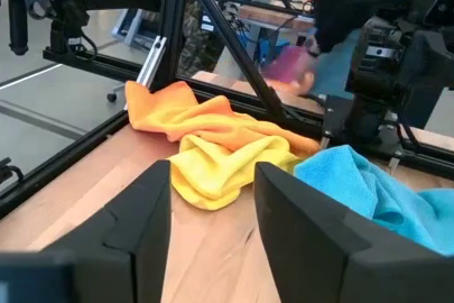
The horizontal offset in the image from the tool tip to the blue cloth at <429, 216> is 11.1 inches right.
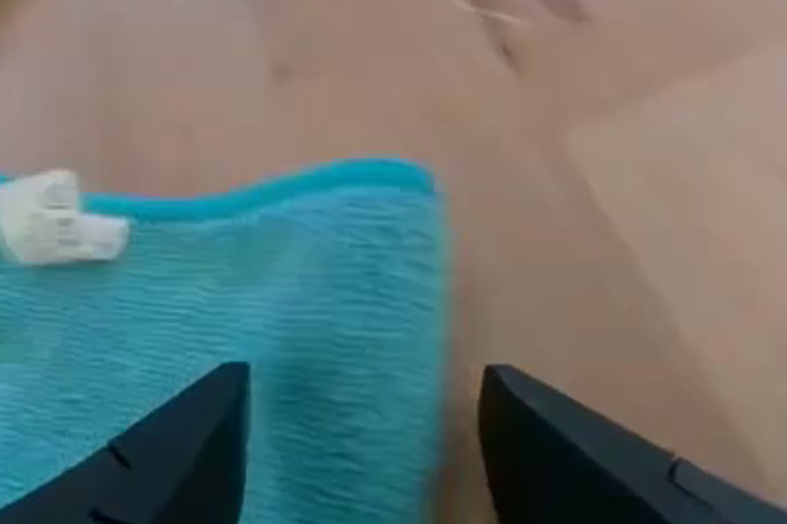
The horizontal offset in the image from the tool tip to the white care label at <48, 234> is 2.5 inches left.
